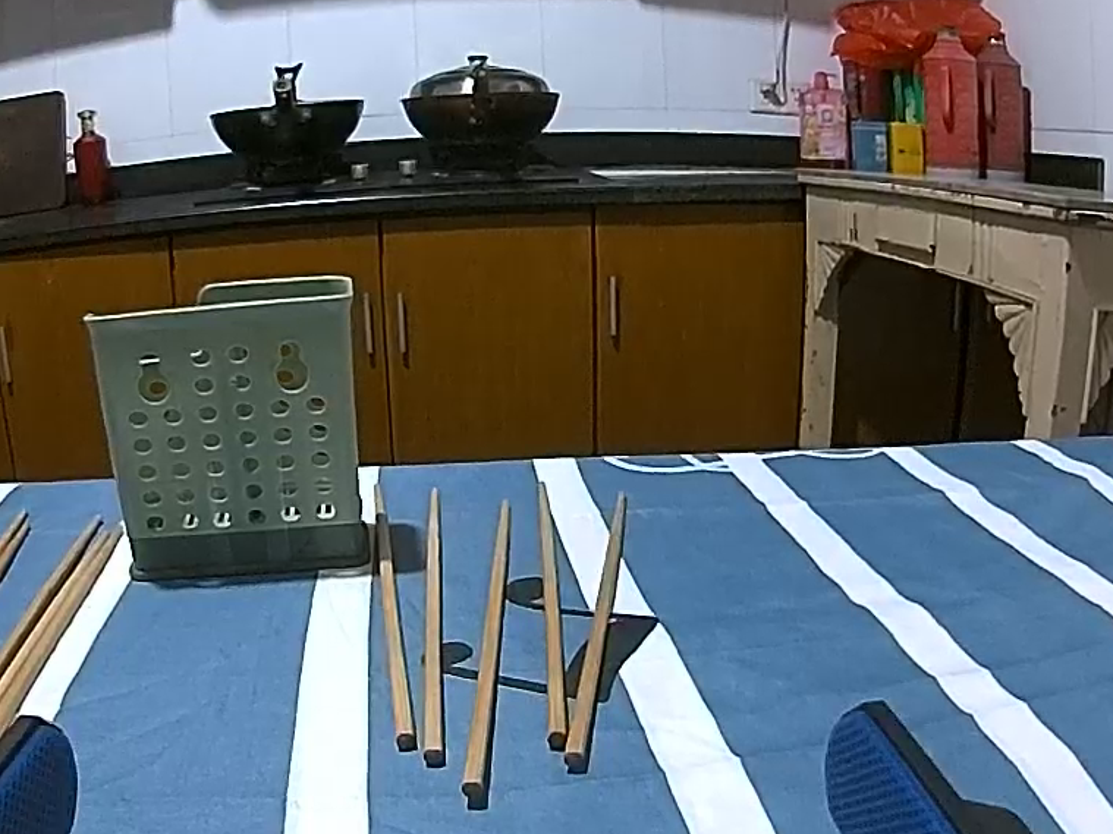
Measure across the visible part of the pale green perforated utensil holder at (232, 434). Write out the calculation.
Real span: about 13.0 cm
Edges: (106, 442), (356, 421)
Span in pixels = sqrt((356 - 106)^2 + (442 - 421)^2) = 251 px
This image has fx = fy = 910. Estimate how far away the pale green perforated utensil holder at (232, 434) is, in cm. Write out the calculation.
Distance = focal length * real span / span in pixels = 910 * 13.0 / 251 = 47.1 cm
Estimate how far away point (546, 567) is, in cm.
46.3
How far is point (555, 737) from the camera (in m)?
0.322
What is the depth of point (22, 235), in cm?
153.2
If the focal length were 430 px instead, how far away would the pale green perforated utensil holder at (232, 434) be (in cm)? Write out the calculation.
Distance = focal length * real span / span in pixels = 430 * 13.0 / 251 = 22.3 cm
